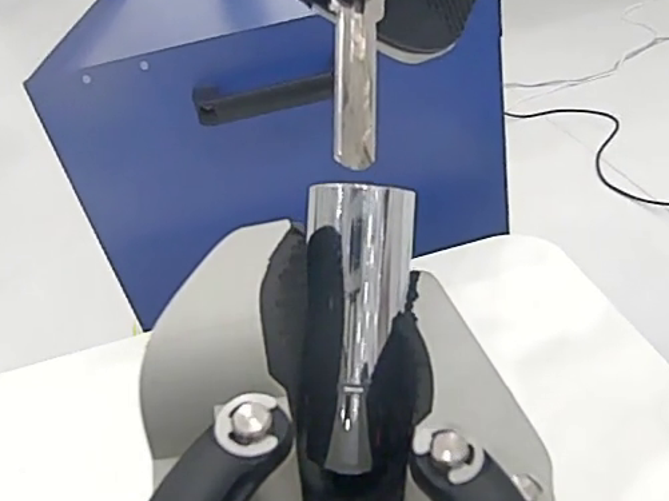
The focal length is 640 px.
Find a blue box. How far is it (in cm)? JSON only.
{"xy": [184, 42], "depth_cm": 54.6}
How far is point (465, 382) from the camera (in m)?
0.10
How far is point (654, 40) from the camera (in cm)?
265.0
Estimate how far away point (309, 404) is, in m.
0.11
